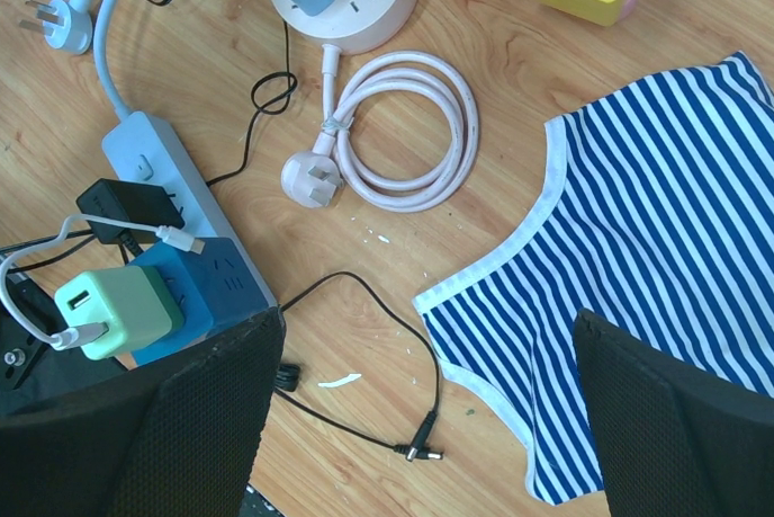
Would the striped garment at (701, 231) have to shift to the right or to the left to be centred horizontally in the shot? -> left
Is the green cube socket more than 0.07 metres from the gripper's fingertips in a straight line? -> yes
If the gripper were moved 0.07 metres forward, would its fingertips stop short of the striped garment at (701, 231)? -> yes
